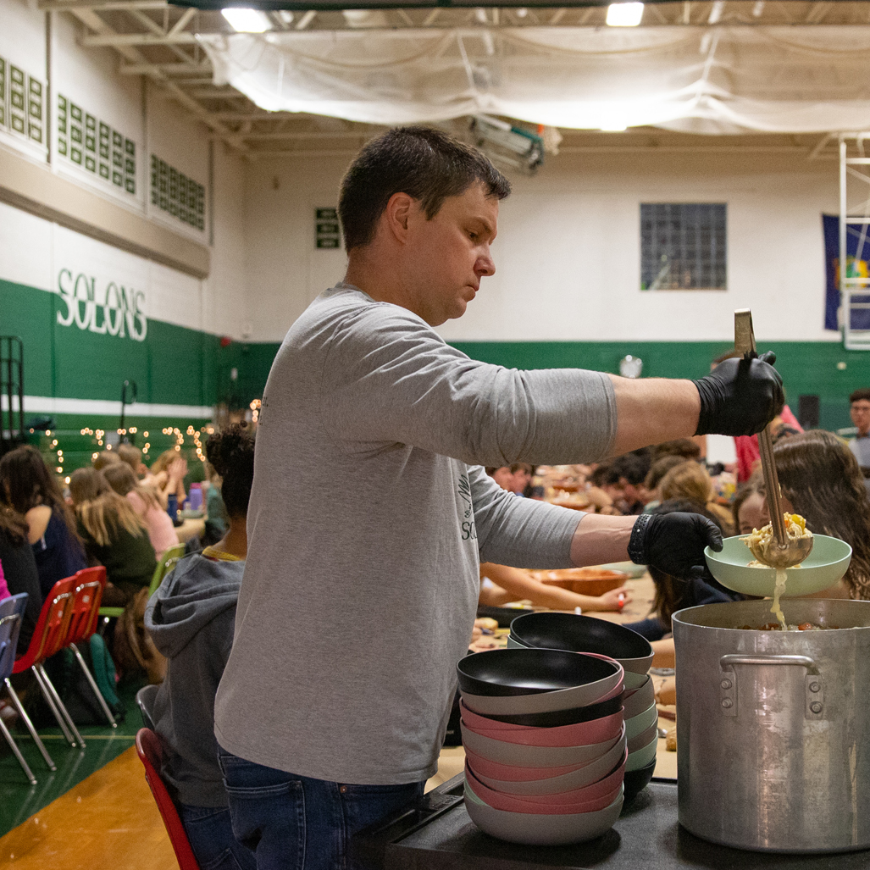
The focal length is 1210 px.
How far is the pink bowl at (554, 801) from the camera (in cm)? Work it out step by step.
Opposite edges: (468, 794), (622, 793)
Physical size ≈ 17.7 cm
Size in pixels = sqrt((622 - 468)^2 + (794 - 793)^2) = 154 px
Distance = focal length * physical size / size in pixels = 1210 * 17.7 / 154 = 139.1 cm
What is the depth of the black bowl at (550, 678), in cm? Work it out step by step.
Opposite edges: (457, 683), (623, 677)
Physical size ≈ 20.1 cm
Size in pixels = sqrt((623 - 457)^2 + (683 - 677)^2) = 166 px
Distance = focal length * physical size / size in pixels = 1210 * 20.1 / 166 = 146.5 cm
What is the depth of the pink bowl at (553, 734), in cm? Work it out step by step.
Opposite edges: (463, 726), (624, 729)
Physical size ≈ 18.2 cm
Size in pixels = sqrt((624 - 463)^2 + (729 - 726)^2) = 161 px
Distance = focal length * physical size / size in pixels = 1210 * 18.2 / 161 = 136.8 cm
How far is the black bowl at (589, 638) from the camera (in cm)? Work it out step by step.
Opposite edges: (510, 623), (652, 653)
Physical size ≈ 20.5 cm
Size in pixels = sqrt((652 - 510)^2 + (653 - 623)^2) = 145 px
Distance = focal length * physical size / size in pixels = 1210 * 20.5 / 145 = 171.1 cm
